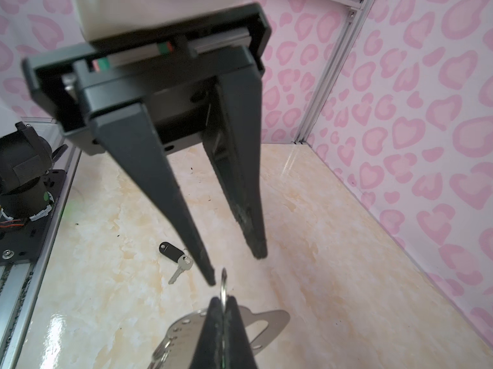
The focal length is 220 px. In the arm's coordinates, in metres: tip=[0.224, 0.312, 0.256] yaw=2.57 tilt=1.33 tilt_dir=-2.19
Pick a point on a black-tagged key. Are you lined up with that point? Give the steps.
Black-tagged key: pixel (168, 250)
Going straight down, the gripper lands: below the image
Error right in the image ≈ -0.046 m
Error up in the image ≈ 0.181 m
Image right, in the arm's axes = (cos(yaw), sin(yaw)) = (cos(2.57), sin(2.57)) = (-0.841, 0.541)
Image up, in the arm's axes = (-sin(yaw), cos(yaw)) = (-0.541, -0.841)
Move = error right * image right + error up * image up = -0.046 * (-0.841, 0.541) + 0.181 * (-0.541, -0.841) = (-0.059, -0.177) m
Goal = tip + move = (0.224, 0.312) + (-0.059, -0.177) = (0.165, 0.135) m
Length of the move = sqrt((-0.059)^2 + (-0.177)^2) = 0.187 m
Lined up (within 0.02 m)? 0.187 >= 0.02, so no
